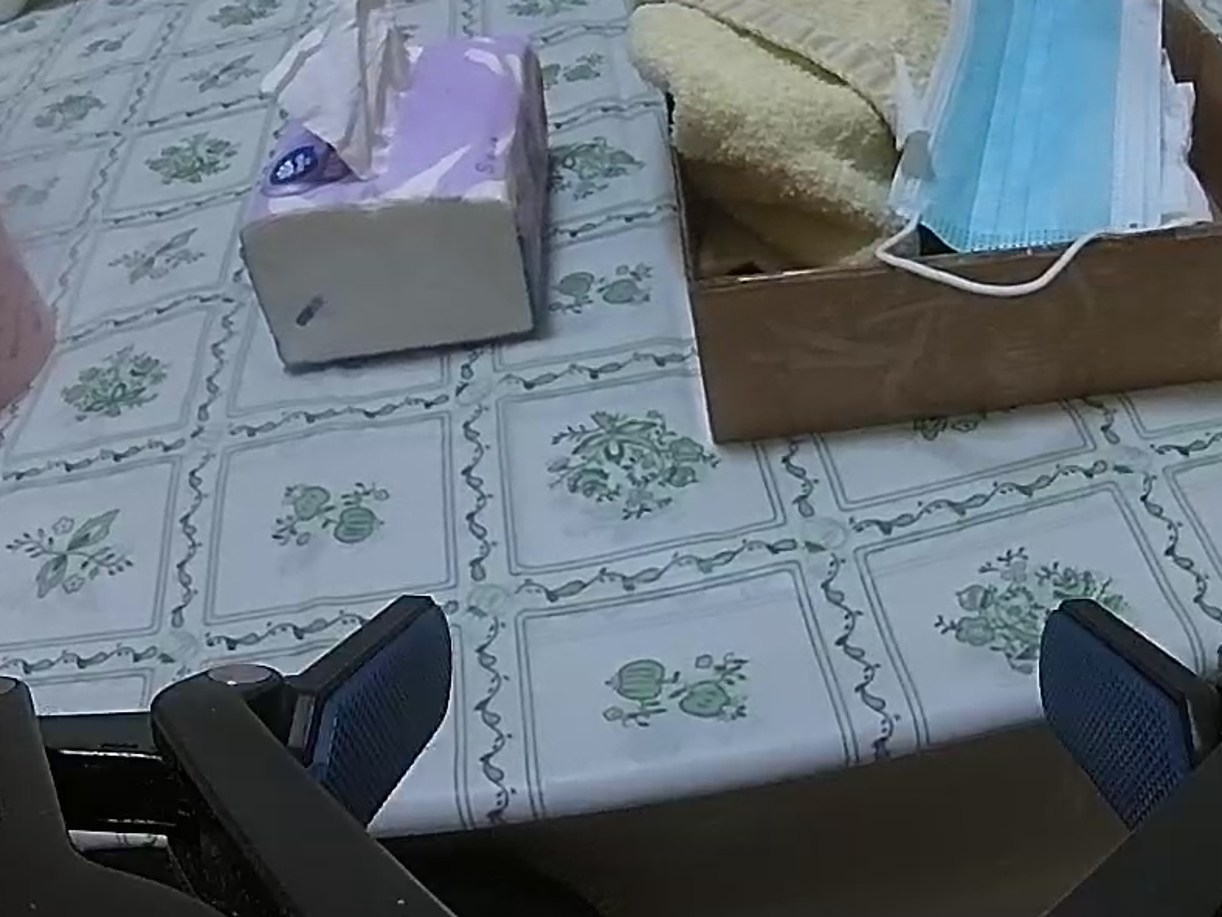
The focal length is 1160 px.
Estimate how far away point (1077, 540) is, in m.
0.34
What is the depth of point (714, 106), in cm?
36.6
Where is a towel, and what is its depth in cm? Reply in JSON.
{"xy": [779, 25], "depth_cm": 40.9}
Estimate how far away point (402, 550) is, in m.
0.35
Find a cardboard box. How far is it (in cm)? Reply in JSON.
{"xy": [830, 348], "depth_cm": 35.3}
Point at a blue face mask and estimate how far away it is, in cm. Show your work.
Pixel: (1045, 131)
Endpoints: (919, 105), (1185, 173)
Span in the image = √((1185 − 919)² + (173 − 105)²) = 275 px
Real span ≈ 9.7 cm
Distance from the camera = focal length × real span ÷ span in the image = 1160 × 9.7 ÷ 275 = 40.9 cm
